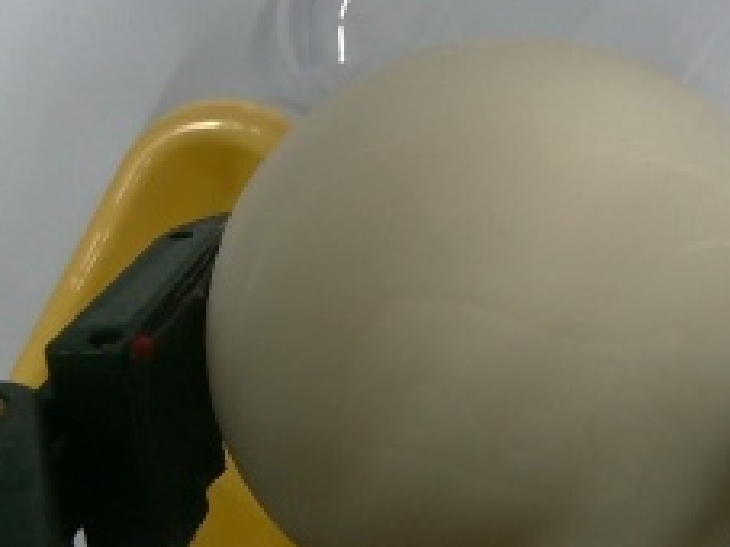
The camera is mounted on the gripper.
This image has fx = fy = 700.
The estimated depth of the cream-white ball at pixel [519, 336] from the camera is 6.7 centimeters.
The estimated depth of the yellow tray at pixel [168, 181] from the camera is 14.2 centimeters.
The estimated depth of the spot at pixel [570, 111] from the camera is 6.7 centimeters.
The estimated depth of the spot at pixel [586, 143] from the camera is 6.5 centimeters.
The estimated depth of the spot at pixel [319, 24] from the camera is 16.0 centimeters.
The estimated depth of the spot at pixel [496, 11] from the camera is 15.1 centimeters.
